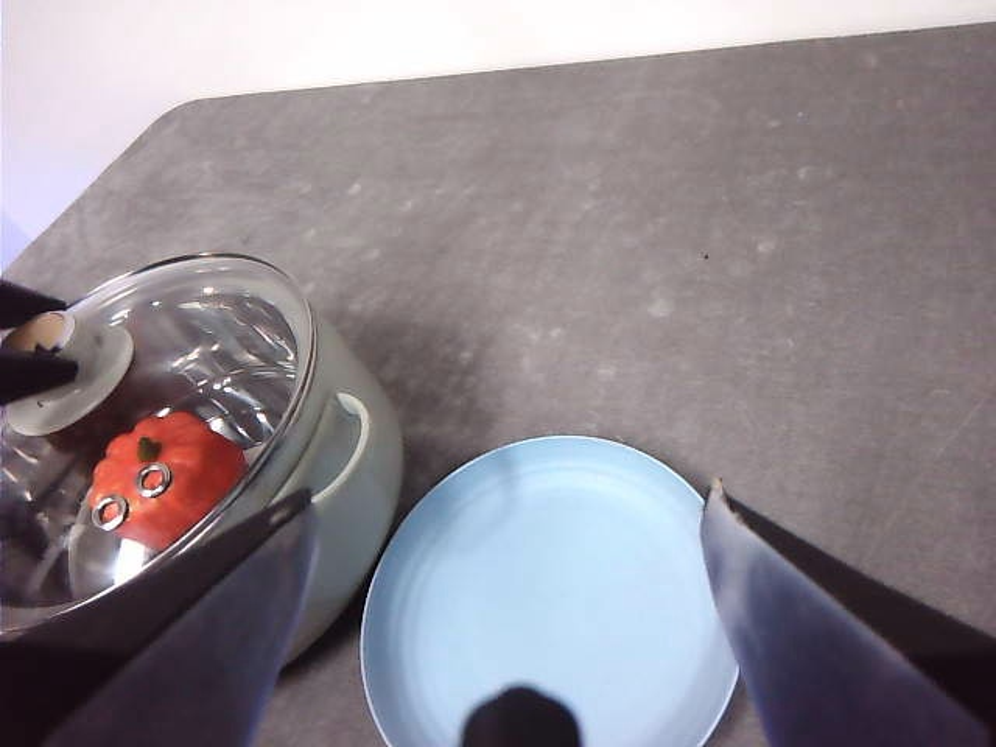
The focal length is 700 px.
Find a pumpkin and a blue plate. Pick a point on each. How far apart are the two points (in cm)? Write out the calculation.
Pumpkin: at (164, 473), depth ≈ 38.0 cm
Blue plate: at (545, 571), depth ≈ 39.3 cm
Offset across the image ≈ 21.4 cm
Depth offset = 39.3 - 38.0 = 1.3 cm
Distance = sqrt(offset across the image^2 + depth offset^2) = sqrt(21.4^2 + 1.3^2) = 21.4 cm
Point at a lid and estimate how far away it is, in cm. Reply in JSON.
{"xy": [192, 349], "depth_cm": 47.1}
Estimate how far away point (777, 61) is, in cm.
63.4
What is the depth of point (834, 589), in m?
0.09
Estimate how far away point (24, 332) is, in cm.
34.4
